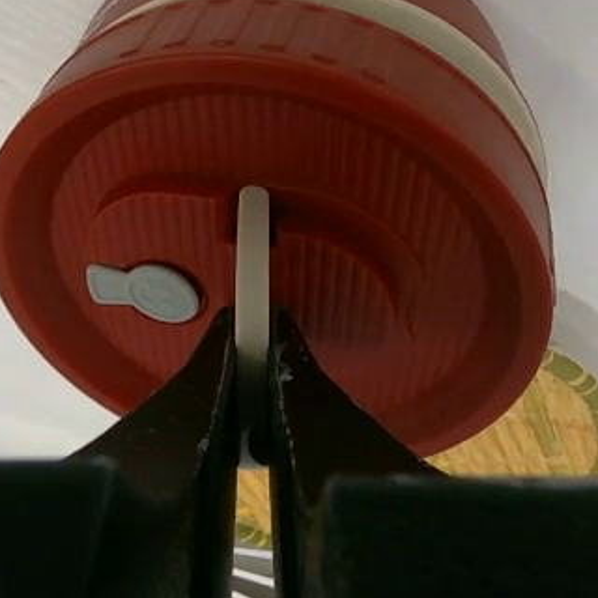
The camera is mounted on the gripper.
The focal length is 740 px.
L/R offset to the ribbed red lid @ column 419, row 219 from the tips?
right by 31 millimeters
